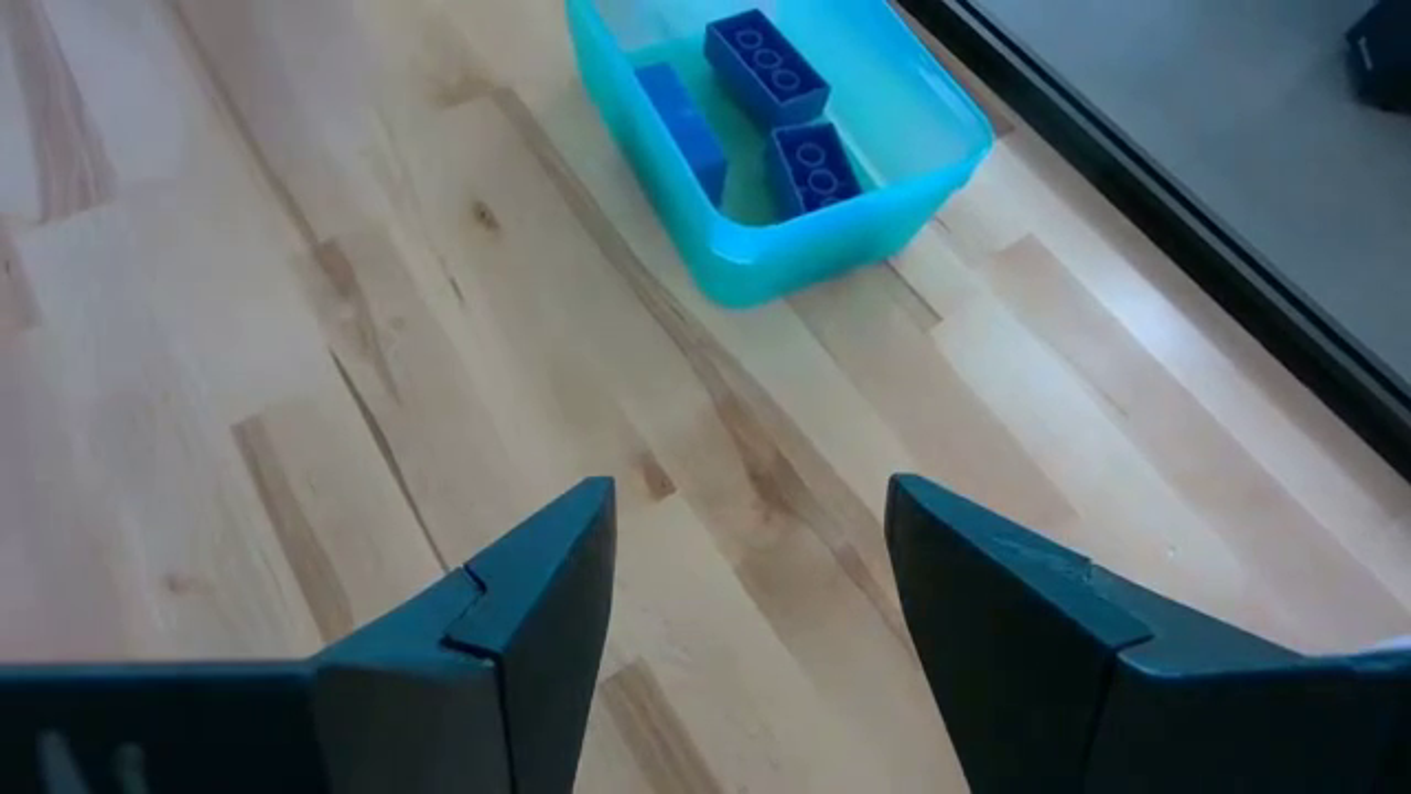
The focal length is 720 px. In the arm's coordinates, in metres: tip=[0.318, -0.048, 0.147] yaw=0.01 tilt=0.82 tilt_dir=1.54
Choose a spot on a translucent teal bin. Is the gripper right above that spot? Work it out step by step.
Translucent teal bin: pixel (849, 210)
Spot straight below the gripper: (708, 648)
Gap right in the image ≈ 0.047 m
Gap up in the image ≈ 0.146 m
Image right, in the arm's axes = (cos(yaw), sin(yaw)) = (cos(0.01), sin(0.01)) = (1.000, 0.010)
Image up, in the arm's axes = (-sin(yaw), cos(yaw)) = (-0.010, 1.000)
Move = gap right × image right + gap up × image up = 0.047 × (1.000, 0.010) + 0.146 × (-0.010, 1.000) = (0.046, 0.146) m
New position = tip + move = (0.318, -0.048) + (0.046, 0.146) = (0.364, 0.098) m
Distance to move = √(0.046² + 0.146²) = 0.153 m
Lined up (within 0.02 m)? 0.153 ≥ 0.02, so no
